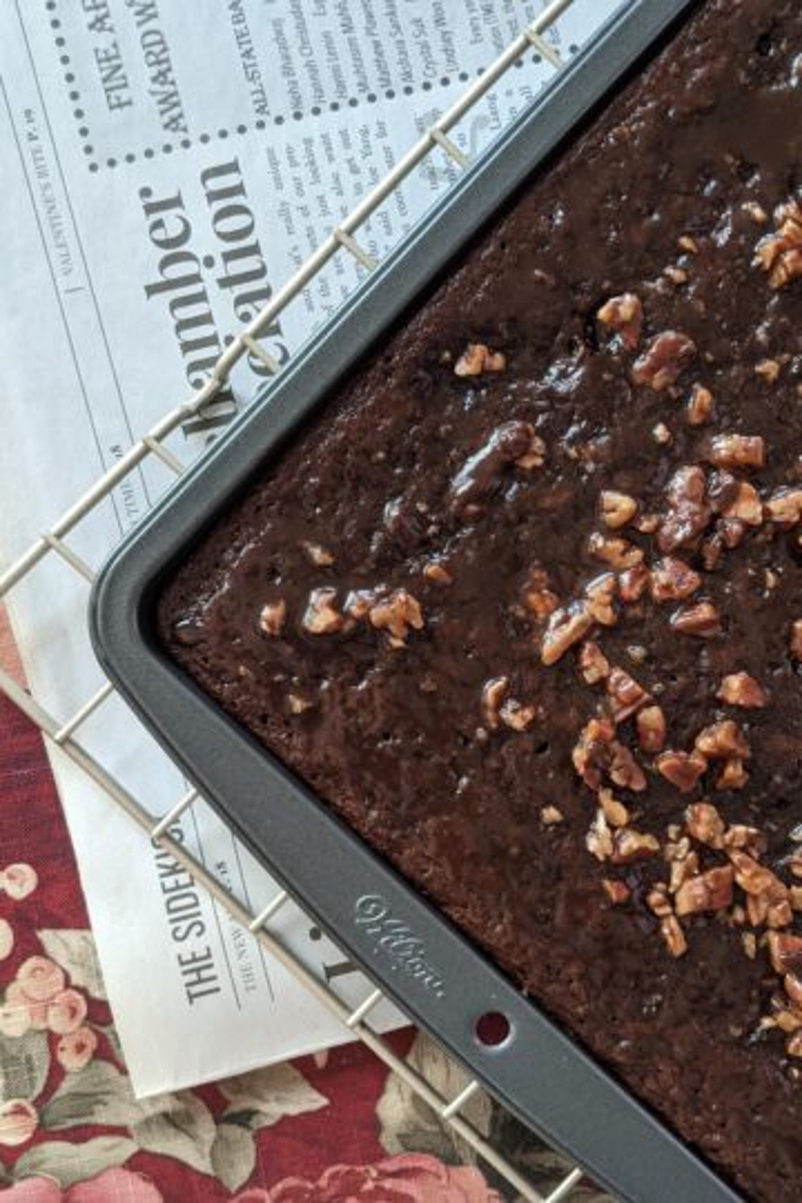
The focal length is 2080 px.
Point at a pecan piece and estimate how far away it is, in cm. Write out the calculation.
Pixel: (593, 751)
Edge pixels: (587, 783), (600, 718)
Size in pixels = sqrt((600 - 587)**2 + (783 - 718)**2) = 66 px
True size ~ 1.4 cm
Distance from the camera = focal length * true size / size in pixels = 2080 * 1.4 / 66 = 44.1 cm
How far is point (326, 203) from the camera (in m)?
0.527
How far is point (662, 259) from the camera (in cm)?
44.5
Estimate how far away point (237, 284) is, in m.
0.525
